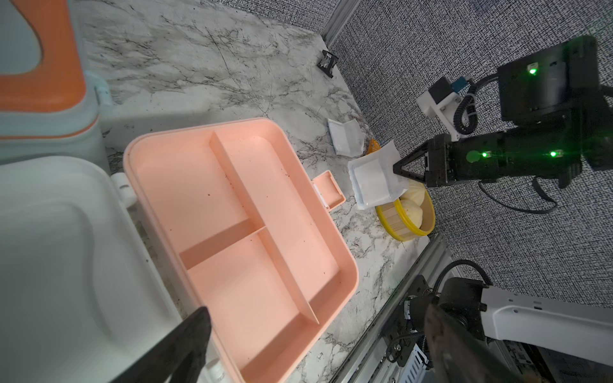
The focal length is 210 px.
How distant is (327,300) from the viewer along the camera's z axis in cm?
23.2

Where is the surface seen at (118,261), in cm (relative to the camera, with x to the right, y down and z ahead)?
(-13.4, 4.3, 14.7)

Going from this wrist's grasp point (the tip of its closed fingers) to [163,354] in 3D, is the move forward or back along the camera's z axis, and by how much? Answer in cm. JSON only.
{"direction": "back", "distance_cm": 2.8}

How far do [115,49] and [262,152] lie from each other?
0.272 metres

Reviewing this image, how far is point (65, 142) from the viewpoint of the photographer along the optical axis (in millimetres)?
150

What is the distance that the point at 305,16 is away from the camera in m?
0.640

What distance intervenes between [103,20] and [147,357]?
44.9 cm

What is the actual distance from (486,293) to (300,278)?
315mm

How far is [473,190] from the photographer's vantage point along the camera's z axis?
1.919 ft

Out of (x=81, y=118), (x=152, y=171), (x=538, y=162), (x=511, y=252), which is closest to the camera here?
(x=81, y=118)

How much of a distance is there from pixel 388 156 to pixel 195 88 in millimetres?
341

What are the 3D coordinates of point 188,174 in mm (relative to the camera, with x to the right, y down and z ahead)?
(-114, -18, 195)

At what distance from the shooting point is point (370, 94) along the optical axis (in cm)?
71.6

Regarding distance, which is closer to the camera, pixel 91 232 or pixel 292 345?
pixel 91 232

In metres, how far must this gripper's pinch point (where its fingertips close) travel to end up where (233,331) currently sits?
0.118

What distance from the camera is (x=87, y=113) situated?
14.7 centimetres

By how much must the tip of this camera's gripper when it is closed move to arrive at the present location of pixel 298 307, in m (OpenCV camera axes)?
(-0.015, 0.053, 0.116)

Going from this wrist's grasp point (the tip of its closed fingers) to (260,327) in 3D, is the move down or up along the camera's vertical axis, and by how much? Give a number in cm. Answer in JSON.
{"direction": "down", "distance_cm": 5.9}

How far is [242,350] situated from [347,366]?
0.811 feet

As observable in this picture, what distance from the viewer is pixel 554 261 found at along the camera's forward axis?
51.3 cm

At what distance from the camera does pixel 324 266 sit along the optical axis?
0.808 ft

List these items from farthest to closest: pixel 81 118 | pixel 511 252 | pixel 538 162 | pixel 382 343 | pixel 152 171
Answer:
pixel 511 252 > pixel 382 343 > pixel 538 162 > pixel 152 171 > pixel 81 118

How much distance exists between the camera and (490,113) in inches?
20.76

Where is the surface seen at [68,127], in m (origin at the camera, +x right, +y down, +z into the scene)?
(-0.163, -0.043, 0.143)

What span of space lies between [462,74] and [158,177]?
2.246ft

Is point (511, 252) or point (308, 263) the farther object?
point (511, 252)

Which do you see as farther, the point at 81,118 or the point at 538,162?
the point at 538,162
